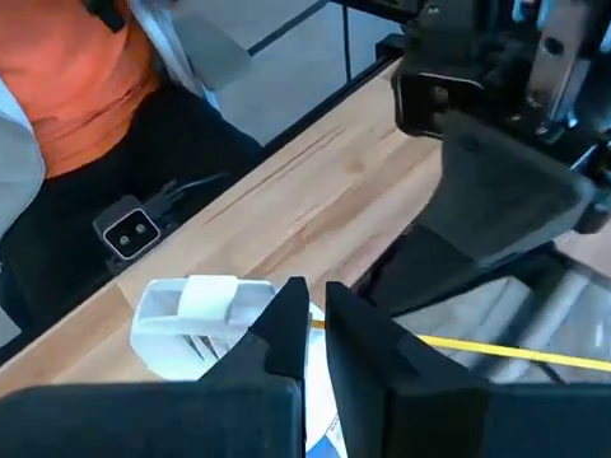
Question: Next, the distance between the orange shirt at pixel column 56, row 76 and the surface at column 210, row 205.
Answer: 253 millimetres

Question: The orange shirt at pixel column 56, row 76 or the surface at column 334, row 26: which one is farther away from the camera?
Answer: the surface at column 334, row 26

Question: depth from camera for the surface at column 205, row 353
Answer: 138 millimetres

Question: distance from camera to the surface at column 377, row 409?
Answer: 63 millimetres

